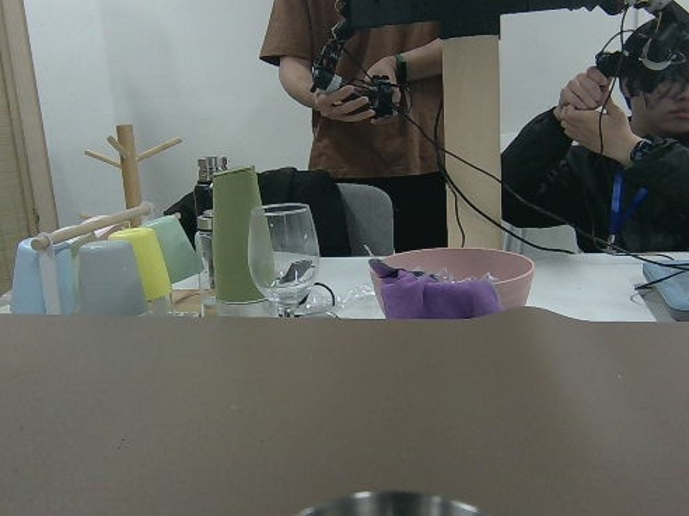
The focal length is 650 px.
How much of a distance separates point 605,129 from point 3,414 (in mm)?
1049

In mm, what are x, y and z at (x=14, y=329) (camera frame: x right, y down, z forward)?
(-317, 69, 623)

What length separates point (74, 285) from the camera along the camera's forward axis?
0.77 metres

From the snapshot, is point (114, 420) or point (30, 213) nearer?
point (114, 420)

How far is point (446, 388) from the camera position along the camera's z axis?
441 millimetres

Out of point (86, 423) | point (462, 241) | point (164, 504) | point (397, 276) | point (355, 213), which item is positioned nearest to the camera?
point (164, 504)

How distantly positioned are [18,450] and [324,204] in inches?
41.09

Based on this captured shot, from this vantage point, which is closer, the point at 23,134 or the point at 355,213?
the point at 355,213

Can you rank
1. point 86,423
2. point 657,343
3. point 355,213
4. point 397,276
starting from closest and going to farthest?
1. point 86,423
2. point 657,343
3. point 397,276
4. point 355,213

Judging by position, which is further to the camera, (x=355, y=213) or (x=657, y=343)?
(x=355, y=213)

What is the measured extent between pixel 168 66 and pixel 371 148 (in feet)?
4.44

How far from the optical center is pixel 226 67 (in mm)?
2520

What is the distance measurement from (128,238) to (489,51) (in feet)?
2.19

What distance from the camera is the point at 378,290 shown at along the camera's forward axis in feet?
2.50

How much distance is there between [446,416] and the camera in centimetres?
40.3

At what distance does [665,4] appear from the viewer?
105.7 centimetres

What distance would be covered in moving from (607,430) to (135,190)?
2.636ft

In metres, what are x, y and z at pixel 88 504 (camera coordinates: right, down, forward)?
(-0.131, 0.126, 0.333)

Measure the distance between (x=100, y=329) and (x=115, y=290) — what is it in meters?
0.12

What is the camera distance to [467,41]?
108.7 cm

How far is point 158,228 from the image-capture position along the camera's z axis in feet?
2.77

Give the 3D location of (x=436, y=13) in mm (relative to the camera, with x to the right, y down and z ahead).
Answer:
(153, -410, 1087)

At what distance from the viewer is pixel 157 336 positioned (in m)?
0.58
